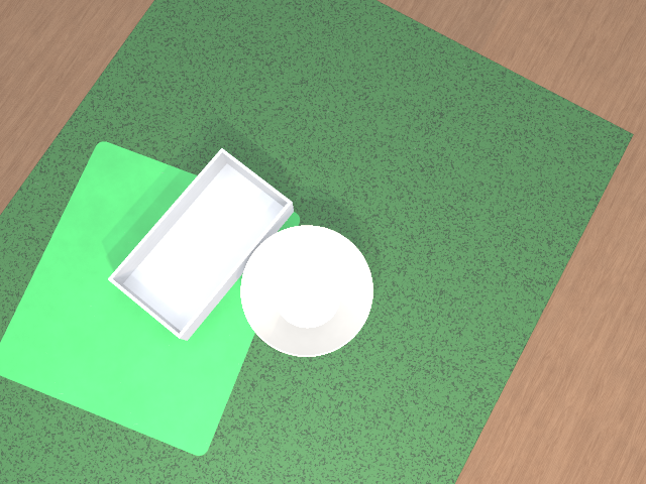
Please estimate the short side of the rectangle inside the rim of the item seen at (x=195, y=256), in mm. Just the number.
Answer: 157
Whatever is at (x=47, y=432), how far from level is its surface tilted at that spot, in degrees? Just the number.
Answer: 0
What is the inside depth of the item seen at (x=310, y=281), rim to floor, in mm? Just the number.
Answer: 66
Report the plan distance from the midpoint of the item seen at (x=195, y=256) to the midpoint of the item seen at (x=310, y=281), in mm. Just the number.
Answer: 212
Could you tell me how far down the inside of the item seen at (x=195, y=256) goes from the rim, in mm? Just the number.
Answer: 62
